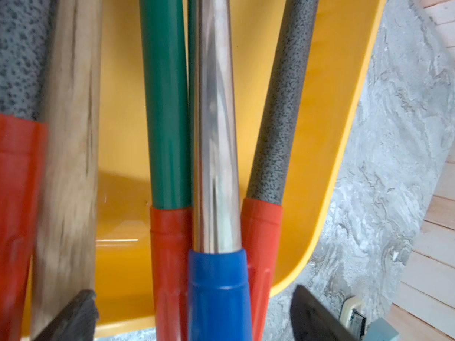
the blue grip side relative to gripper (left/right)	right
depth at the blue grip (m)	0.099
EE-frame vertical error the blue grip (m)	down 0.006
